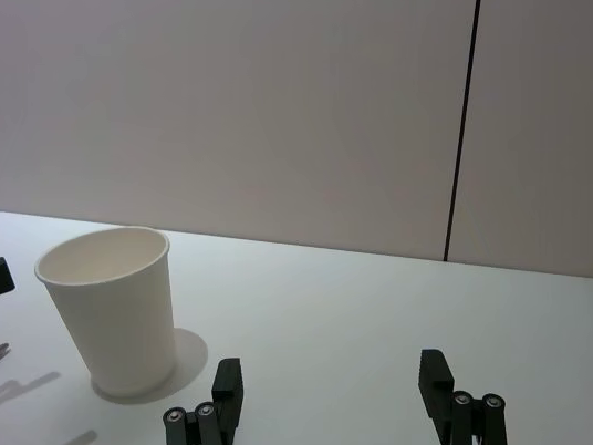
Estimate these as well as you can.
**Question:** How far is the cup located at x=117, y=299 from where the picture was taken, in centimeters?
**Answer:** 28.5cm

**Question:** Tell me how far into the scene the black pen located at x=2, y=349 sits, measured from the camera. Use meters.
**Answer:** 0.381m

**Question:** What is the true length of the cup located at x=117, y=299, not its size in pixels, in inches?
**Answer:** 5.0in

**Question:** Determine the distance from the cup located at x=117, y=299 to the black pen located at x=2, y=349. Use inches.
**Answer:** 7.3in

